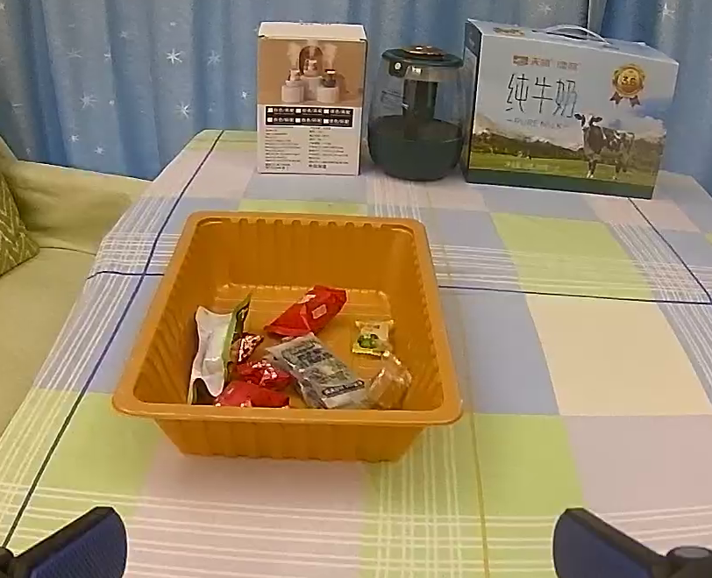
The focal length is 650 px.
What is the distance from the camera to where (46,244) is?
1334 mm

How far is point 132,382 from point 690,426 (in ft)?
1.39

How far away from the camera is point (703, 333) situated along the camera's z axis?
58.9 centimetres

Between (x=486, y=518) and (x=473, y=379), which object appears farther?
(x=473, y=379)

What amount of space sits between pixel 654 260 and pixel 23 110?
1395mm

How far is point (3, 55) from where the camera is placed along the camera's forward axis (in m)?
1.32

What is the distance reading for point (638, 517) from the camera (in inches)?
15.62

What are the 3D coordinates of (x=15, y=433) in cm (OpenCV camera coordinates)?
(-25.4, 10.3, 43.2)

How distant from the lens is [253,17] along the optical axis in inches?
44.67

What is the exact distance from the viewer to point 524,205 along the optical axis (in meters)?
0.80

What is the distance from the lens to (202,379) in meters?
0.46

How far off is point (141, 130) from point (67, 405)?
1034 millimetres

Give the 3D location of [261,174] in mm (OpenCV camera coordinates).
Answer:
(-122, -151, 844)

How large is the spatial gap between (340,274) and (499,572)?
1.065 ft

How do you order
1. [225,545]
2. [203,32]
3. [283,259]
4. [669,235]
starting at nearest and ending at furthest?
[225,545] < [283,259] < [669,235] < [203,32]

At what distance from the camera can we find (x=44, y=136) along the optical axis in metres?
1.43

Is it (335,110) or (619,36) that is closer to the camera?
(335,110)
